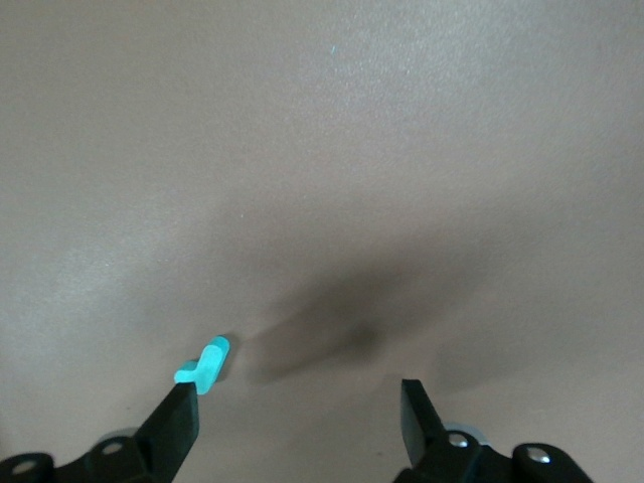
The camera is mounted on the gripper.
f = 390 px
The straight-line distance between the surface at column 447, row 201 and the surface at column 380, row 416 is 0.094m.
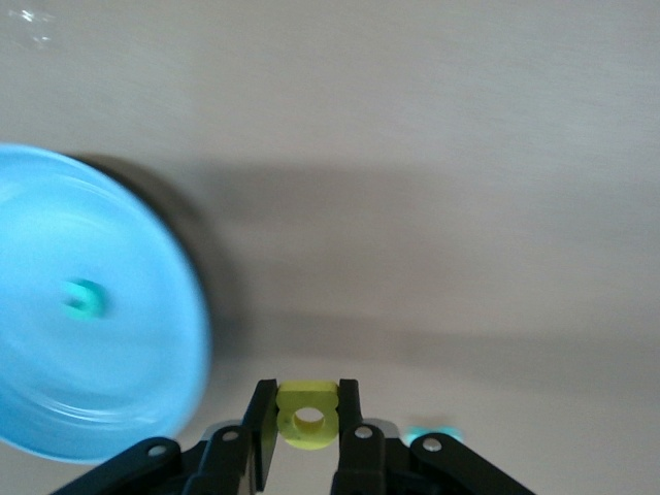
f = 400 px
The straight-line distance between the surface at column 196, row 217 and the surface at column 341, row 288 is 0.093m.
